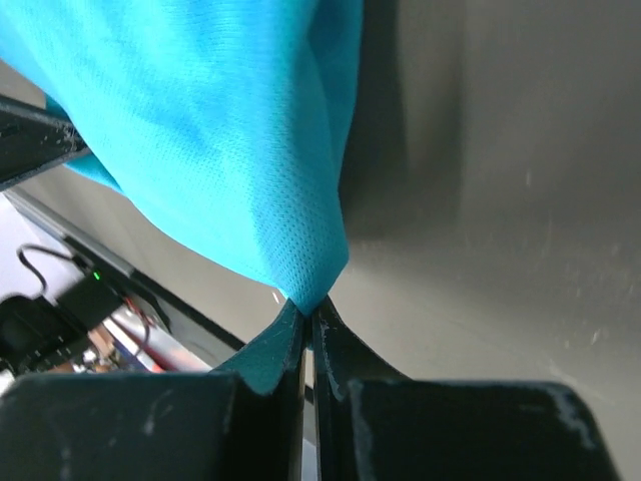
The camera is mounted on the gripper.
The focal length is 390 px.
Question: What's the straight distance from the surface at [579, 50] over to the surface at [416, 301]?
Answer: 4.0in

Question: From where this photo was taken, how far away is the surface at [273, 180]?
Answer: 4.5in

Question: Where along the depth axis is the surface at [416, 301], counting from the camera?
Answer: 6.1in

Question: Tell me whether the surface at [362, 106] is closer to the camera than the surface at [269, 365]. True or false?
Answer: false

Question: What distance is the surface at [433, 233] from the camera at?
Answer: 4.9in

